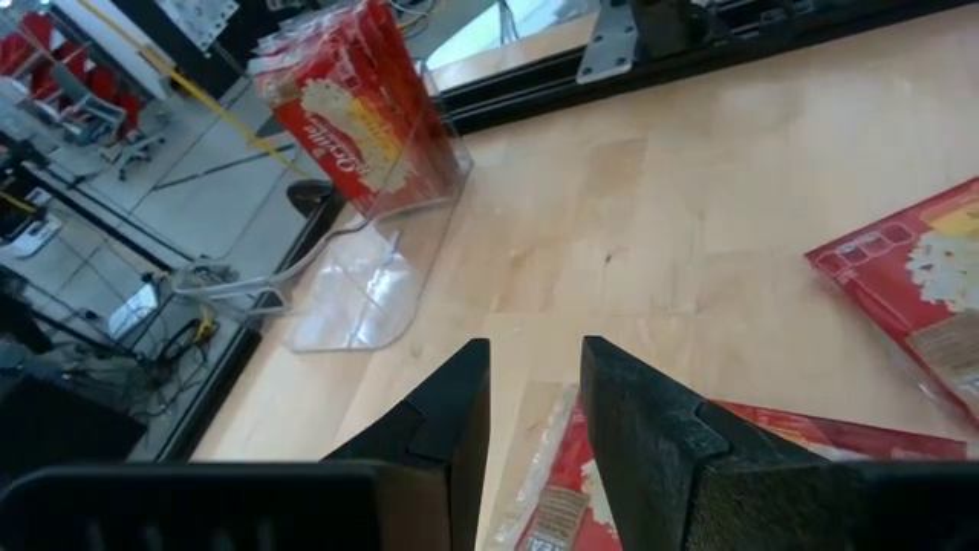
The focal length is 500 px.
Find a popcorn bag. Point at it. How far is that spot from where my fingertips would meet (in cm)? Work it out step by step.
Where the fingertips would meet: at (539, 366), depth ~ 11.0 cm
Popcorn bag: at (338, 81), depth ~ 38.0 cm
Ahead = object depth - fingertip depth = 38.0 - 11.0 = 27.0 cm
Right of the fingertips ~ -13.0 cm
Down from the fingertips ~ -17.2 cm
Distance = sqrt(ahead**2 + right**2 + down**2) = sqrt(27.0**2 + (-13.0)**2 + (-17.2)**2) = 34.6 cm
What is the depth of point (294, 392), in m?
0.400
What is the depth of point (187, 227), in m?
3.316
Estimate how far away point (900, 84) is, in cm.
30.1
